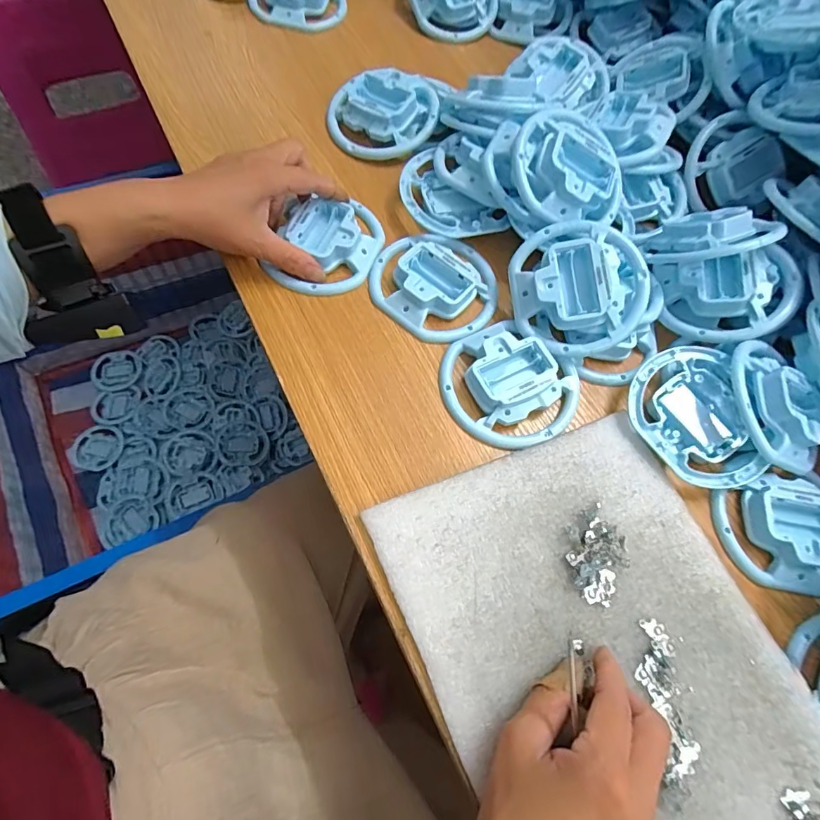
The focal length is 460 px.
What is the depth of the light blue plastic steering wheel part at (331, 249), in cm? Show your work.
Opposite edges: (351, 199), (303, 294)
Actual span ≈ 8.7 cm
Span in the image = √((351 − 303)² + (294 − 199)²) = 106 px
Distance = focal length × actual span / span in the image = 460 × 8.7 / 106 = 37.8 cm
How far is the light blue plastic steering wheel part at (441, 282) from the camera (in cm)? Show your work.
Opposite edges: (368, 288), (496, 288)
Actual span ≈ 10.3 cm
Span in the image = 496 − 368 = 128 px
Distance = focal length × actual span / span in the image = 460 × 10.3 / 128 = 37.0 cm
